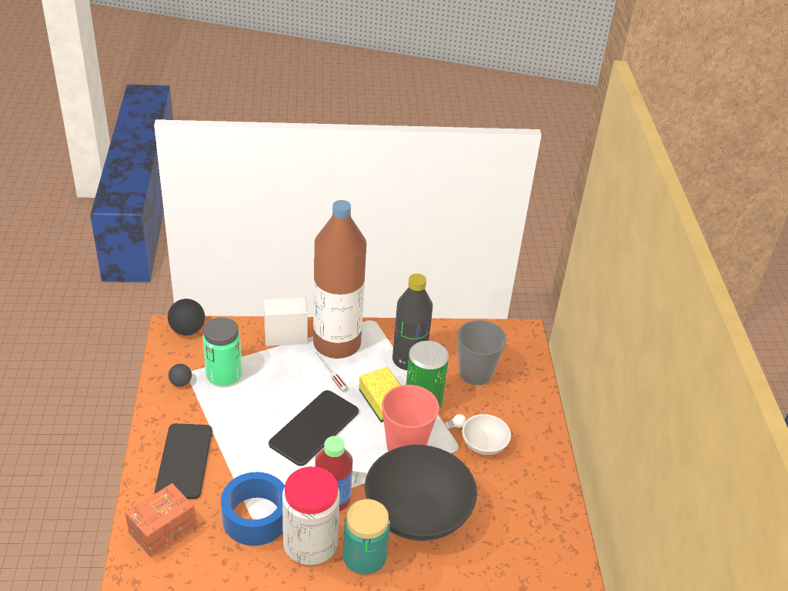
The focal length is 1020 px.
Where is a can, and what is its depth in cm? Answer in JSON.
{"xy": [429, 368], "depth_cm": 166.7}
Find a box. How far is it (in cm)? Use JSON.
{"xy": [285, 322], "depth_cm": 181.5}
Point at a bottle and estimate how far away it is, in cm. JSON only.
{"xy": [338, 285], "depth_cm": 171.9}
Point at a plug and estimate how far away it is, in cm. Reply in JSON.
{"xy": [361, 467], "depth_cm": 163.8}
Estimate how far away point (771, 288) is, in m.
3.07
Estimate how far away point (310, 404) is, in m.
1.74
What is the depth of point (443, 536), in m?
1.52
